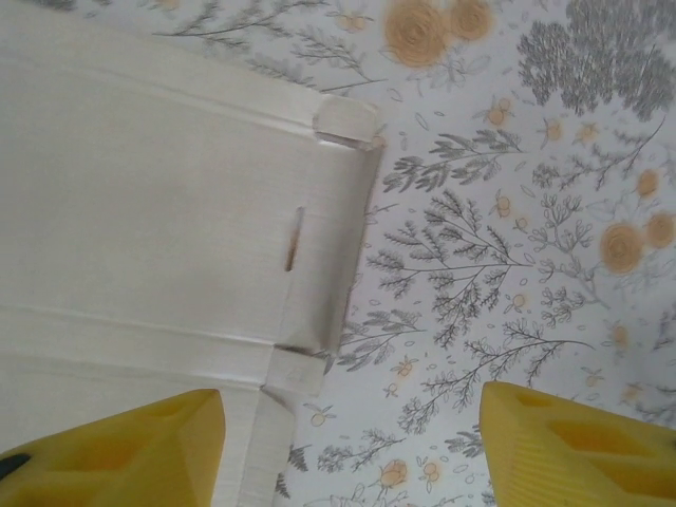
What is the distance between the camera and the desk seen at (507, 210), in millimeters? Format: JSON Answer: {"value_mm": 287}
Tell which is farther away: pixel (538, 81) or pixel (86, 271). Format: JSON Answer: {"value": "pixel (538, 81)"}
For pixel (645, 130) and the paper box seen at (160, 210), whose distance to the camera is larger? Format: JSON Answer: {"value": "pixel (645, 130)"}
quick q: pixel (20, 380) under 130 millimeters from the cam? Format: JSON Answer: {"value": false}
What is the distance between the camera and pixel (456, 355), in millimeters? Format: JSON Answer: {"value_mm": 280}
Along the viewing direction, how far away is pixel (20, 338), in millimeters? Format: JSON Answer: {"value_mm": 218}
What's the z-distance of pixel (476, 33) from the camera, in millimeters? Format: JSON Answer: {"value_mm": 278}
